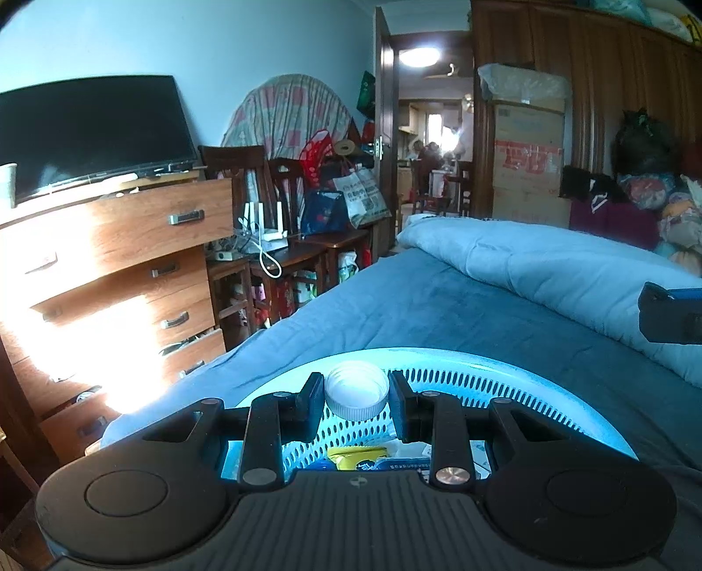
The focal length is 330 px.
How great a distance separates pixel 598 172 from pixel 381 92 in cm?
159.1

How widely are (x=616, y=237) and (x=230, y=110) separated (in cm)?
210.9

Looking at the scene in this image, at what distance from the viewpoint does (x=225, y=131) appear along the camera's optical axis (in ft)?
4.696

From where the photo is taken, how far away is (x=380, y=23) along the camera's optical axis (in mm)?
1753

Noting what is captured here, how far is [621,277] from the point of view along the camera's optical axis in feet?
1.966

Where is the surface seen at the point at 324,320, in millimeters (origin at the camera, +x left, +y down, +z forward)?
(69, 42, 667)

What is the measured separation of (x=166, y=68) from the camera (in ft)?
3.327

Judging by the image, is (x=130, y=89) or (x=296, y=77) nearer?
(x=130, y=89)

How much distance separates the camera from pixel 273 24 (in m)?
1.414

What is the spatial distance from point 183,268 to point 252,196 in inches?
30.75

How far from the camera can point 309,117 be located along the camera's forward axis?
1921 millimetres

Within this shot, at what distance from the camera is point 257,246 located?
1.288 meters

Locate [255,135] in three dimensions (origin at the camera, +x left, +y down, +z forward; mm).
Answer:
(571, -913, 1596)

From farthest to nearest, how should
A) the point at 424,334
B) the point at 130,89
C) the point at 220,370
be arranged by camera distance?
the point at 130,89
the point at 424,334
the point at 220,370

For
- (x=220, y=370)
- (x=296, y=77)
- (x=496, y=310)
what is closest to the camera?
(x=220, y=370)

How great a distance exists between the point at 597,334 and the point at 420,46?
285.5 centimetres

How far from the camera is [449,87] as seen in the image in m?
3.435

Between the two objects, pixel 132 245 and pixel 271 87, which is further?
pixel 271 87

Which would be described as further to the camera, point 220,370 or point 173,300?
point 173,300

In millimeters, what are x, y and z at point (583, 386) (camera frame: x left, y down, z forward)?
(-408, 156, 476)

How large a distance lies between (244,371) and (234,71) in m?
1.651

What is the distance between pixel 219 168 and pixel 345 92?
4.522 feet

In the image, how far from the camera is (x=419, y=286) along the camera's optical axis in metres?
0.883
